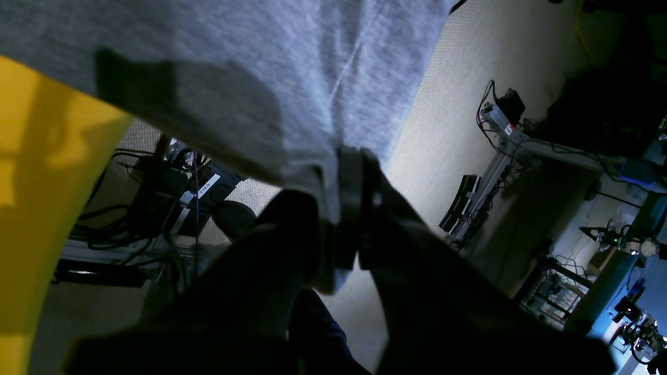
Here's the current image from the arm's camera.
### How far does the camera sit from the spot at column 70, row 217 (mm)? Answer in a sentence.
Along the camera's viewing axis, the spot at column 70, row 217 is 149 mm out.

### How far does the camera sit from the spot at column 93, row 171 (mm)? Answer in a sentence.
Along the camera's viewing axis, the spot at column 93, row 171 is 145 mm out.

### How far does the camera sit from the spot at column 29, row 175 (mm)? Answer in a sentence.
Along the camera's viewing axis, the spot at column 29, row 175 is 128 mm out.

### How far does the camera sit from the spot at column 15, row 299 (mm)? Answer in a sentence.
Along the camera's viewing axis, the spot at column 15, row 299 is 146 mm out.

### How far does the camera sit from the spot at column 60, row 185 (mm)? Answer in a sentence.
Along the camera's viewing axis, the spot at column 60, row 185 is 137 mm out.

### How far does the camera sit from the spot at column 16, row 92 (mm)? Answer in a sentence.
Along the camera's viewing axis, the spot at column 16, row 92 is 112 mm out.

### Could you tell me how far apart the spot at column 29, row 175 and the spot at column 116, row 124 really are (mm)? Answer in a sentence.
Measured point to point, the spot at column 29, row 175 and the spot at column 116, row 124 are 43 mm apart.

